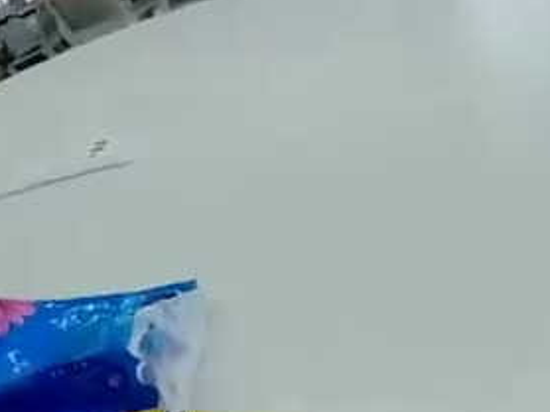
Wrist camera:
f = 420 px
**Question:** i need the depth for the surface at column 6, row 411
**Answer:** About 12.9 cm

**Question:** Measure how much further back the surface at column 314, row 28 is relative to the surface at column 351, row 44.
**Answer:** About 6.4 cm

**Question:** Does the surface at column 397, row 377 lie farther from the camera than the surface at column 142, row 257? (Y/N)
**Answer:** N

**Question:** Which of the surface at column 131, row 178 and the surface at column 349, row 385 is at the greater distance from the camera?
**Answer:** The surface at column 131, row 178

